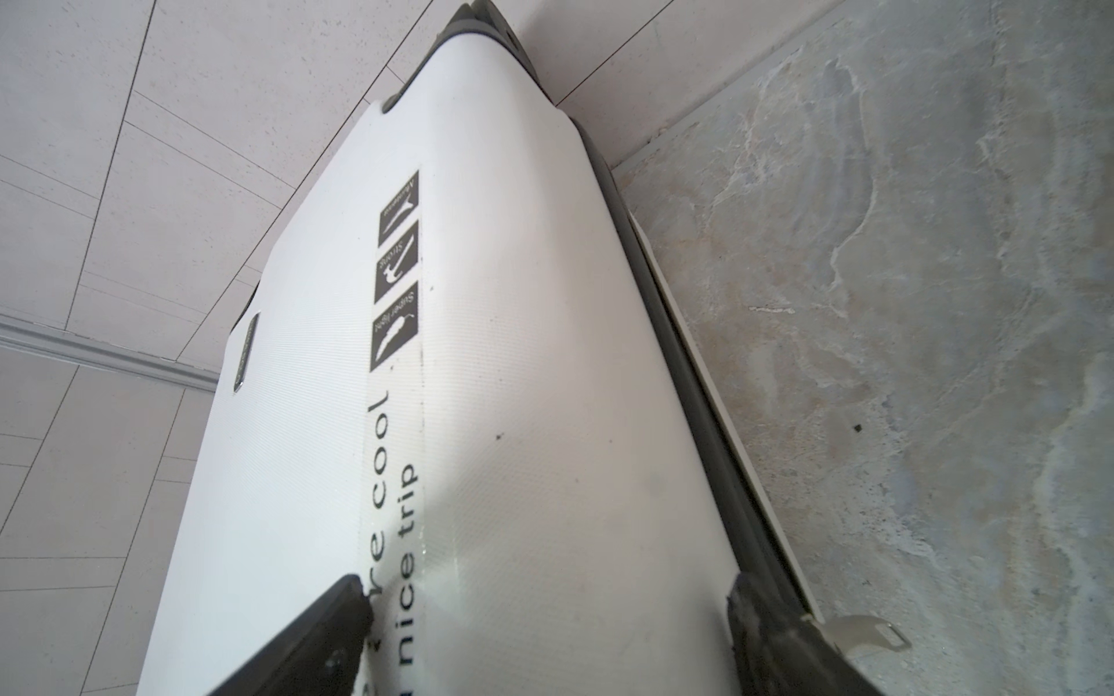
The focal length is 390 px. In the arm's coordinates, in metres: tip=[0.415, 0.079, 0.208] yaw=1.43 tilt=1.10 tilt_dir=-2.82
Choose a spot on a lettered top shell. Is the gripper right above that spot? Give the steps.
Lettered top shell: pixel (482, 422)
Where the gripper would land: (532, 598)
Error right in the picture ≈ -0.001 m
Error up in the picture ≈ 0.037 m
Picture right, in the arm's axes = (cos(yaw), sin(yaw)) = (cos(1.43), sin(1.43)) = (0.140, 0.990)
Picture up, in the arm's axes = (-sin(yaw), cos(yaw)) = (-0.990, 0.140)
Move = error right × picture right + error up × picture up = -0.001 × (0.140, 0.990) + 0.037 × (-0.990, 0.140) = (-0.037, 0.004) m
Goal = tip + move = (0.415, 0.079) + (-0.037, 0.004) = (0.378, 0.083) m
Distance to move = √((-0.037)² + 0.004²) = 0.037 m
Lined up (within 0.02 m)? 0.037 ≥ 0.02, so no
